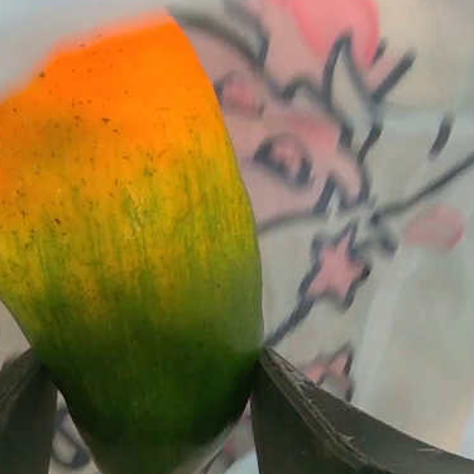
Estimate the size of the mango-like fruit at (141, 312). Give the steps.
Physical size ≈ 10.0 cm
Opposite edges: (55, 53), (194, 471)
Size in the image = sqrt((194 - 55)^2 + (471 - 53)^2) = 441 px
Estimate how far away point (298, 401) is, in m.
0.101
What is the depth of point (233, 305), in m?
0.119
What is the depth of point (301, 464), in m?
0.096
